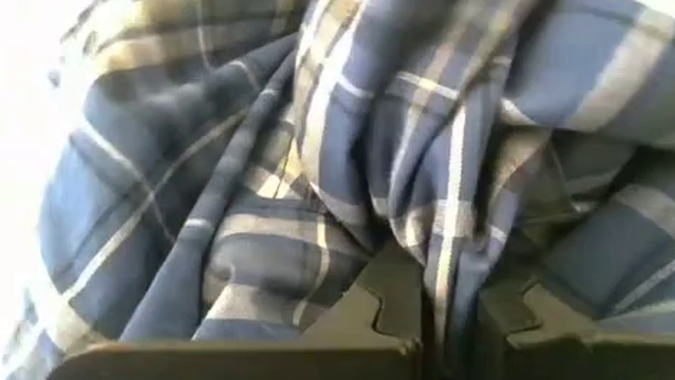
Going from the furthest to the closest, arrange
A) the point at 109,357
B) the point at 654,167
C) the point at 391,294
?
1. the point at 654,167
2. the point at 391,294
3. the point at 109,357

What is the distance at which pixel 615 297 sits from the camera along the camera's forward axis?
94 mm

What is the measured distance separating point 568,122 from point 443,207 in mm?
28

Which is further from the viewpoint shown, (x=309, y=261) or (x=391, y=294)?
(x=309, y=261)

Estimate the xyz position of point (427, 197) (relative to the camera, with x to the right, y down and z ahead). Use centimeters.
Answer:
(1.7, 0.1, 8.6)

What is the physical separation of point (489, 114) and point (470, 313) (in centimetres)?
3.4

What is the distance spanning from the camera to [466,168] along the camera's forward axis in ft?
0.26

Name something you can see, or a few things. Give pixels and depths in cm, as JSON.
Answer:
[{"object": "plaid shirt", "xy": [451, 287], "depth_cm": 7.7}]

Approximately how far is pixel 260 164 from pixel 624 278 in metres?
0.09

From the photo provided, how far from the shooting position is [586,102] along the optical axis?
0.08m

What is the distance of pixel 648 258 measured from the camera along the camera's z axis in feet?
0.30

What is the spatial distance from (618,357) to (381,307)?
0.118 ft

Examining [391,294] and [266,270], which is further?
[266,270]

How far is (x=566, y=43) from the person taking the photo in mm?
79

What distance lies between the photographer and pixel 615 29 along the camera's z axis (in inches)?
2.94

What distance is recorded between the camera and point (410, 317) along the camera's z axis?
0.06m

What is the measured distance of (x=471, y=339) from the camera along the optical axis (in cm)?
7.2

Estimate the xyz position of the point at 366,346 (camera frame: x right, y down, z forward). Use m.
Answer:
(0.002, 0.011, 0.034)
